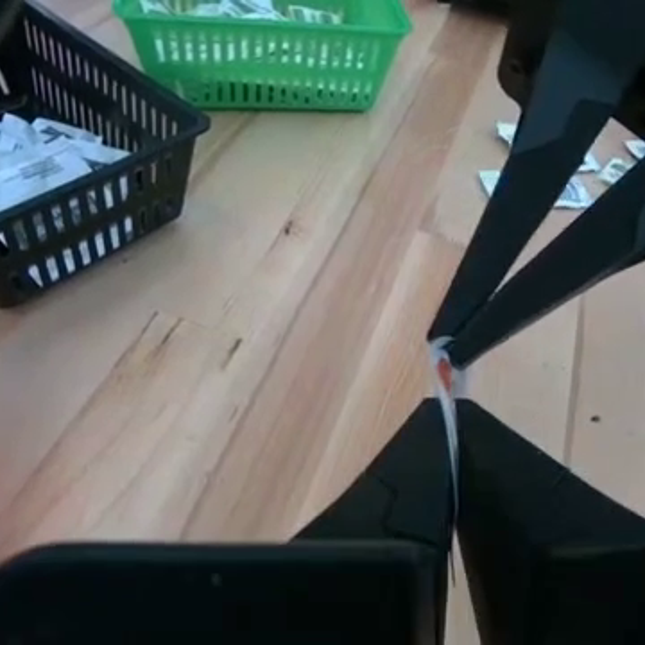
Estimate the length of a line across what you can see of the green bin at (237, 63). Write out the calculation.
Actual size ≈ 13.7 cm
Opposite edges: (138, 55), (395, 55)
Size in pixels = 395 - 138 = 257 px
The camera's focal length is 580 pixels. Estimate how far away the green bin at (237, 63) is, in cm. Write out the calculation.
Distance from the camera = focal length * actual size / size in pixels = 580 * 13.7 / 257 = 30.9 cm
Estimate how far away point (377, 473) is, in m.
0.07
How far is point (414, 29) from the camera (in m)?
0.45
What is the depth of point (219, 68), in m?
0.31
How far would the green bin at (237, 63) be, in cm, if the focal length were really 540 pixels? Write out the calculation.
Distance from the camera = focal length * actual size / size in pixels = 540 * 13.7 / 257 = 28.8 cm
